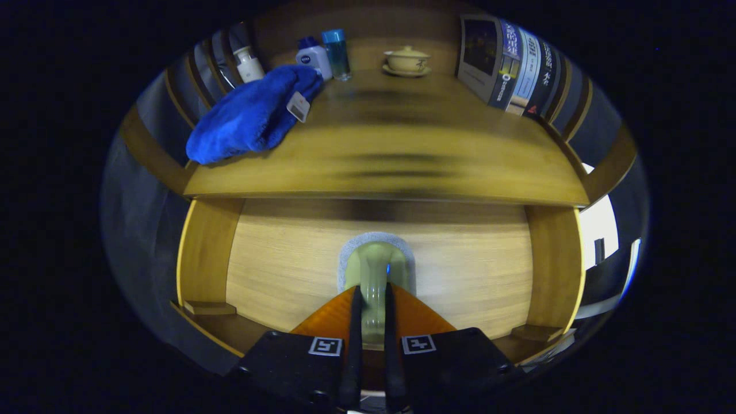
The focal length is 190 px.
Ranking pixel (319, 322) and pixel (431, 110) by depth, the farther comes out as pixel (431, 110).
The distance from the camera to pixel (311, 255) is two hundred forty-six millimetres.
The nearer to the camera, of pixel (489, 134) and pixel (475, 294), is pixel (489, 134).
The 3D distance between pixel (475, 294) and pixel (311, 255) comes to two hundred thirty-three millimetres.
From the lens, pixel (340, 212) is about two hundred seventy-three millimetres away.
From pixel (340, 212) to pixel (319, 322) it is two hundred three millimetres.
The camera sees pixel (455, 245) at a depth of two hundred thirty-nine millimetres.
